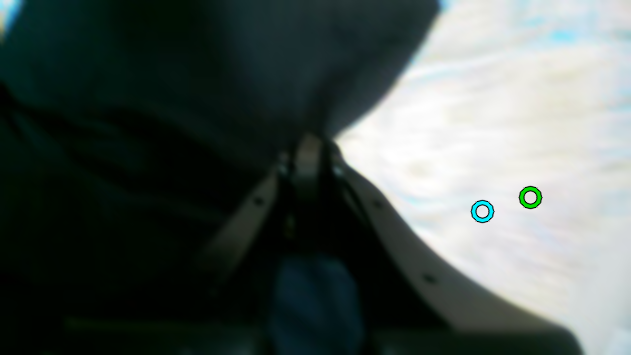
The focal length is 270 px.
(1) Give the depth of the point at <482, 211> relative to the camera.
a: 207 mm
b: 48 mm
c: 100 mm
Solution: a
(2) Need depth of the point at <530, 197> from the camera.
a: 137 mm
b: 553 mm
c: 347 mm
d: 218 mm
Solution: d
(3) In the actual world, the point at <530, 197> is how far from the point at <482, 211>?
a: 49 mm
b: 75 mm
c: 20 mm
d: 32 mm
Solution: a
